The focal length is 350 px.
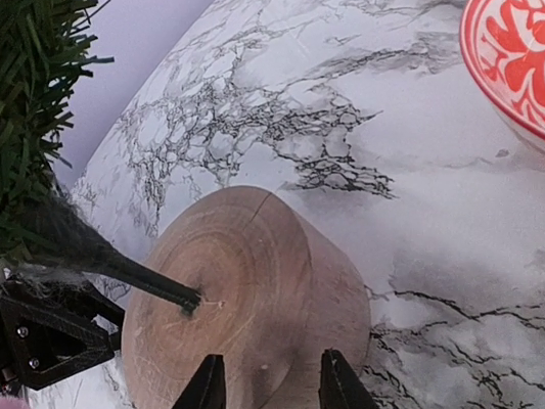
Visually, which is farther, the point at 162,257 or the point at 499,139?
the point at 162,257

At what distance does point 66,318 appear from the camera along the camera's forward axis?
16.0 centimetres

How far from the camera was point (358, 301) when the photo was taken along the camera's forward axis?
13.1cm

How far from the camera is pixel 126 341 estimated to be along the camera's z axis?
151 millimetres

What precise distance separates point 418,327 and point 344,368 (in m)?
0.056

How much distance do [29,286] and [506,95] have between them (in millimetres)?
255

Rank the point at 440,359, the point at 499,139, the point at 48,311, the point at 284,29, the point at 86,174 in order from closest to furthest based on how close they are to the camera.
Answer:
the point at 440,359, the point at 499,139, the point at 48,311, the point at 284,29, the point at 86,174

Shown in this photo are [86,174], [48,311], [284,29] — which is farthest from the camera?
[86,174]

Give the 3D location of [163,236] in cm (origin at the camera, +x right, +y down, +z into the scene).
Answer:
(-5.5, 1.7, 17.3)

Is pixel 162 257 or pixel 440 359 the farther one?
pixel 162 257

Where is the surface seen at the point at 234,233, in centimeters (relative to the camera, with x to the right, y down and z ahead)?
(-1.5, 1.1, 13.8)

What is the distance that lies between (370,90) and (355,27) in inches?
3.30

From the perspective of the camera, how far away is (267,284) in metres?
0.116

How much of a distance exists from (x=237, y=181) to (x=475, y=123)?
157 mm

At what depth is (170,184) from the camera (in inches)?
12.06

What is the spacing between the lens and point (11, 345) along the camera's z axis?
0.159 meters

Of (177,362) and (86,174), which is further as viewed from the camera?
(86,174)

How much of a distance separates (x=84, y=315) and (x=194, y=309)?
0.129m

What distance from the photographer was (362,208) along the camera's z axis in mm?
168

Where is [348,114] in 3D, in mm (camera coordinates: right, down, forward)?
(46, -55, 207)

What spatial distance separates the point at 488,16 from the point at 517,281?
100 mm

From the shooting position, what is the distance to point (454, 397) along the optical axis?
10.0 centimetres

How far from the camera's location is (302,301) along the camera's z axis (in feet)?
0.346
